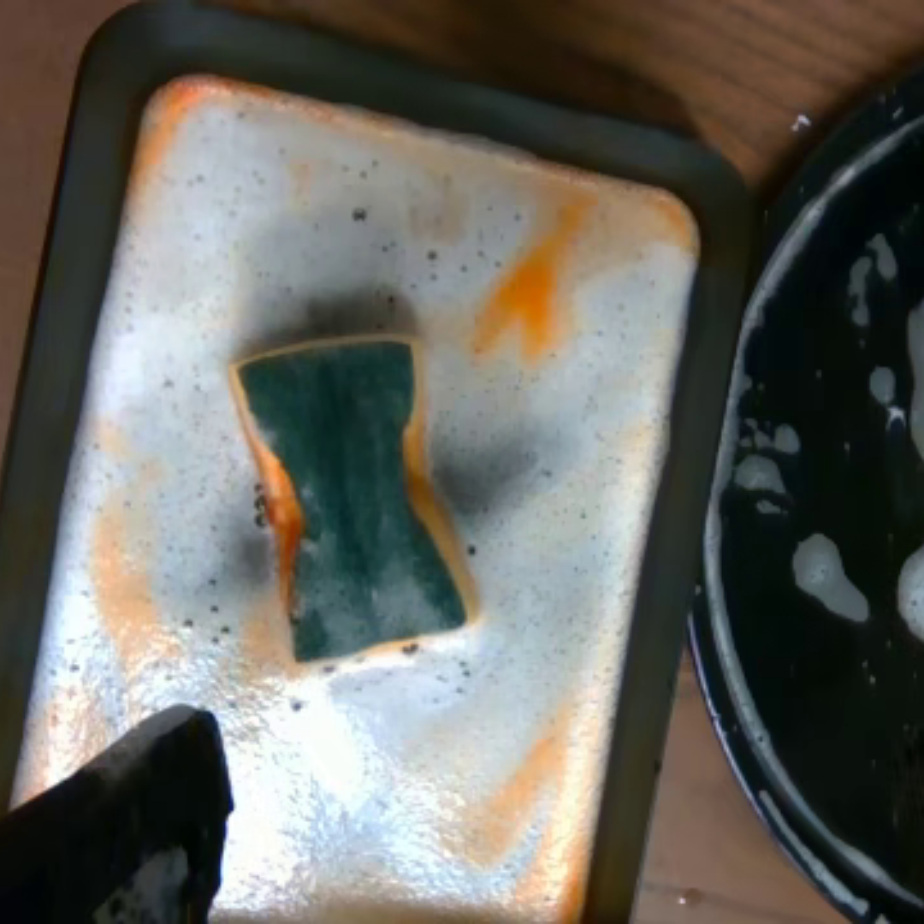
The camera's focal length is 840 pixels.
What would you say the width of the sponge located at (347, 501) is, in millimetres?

I'd estimate 49 mm.

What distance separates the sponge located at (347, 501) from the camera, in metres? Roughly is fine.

Depth: 0.24 m.

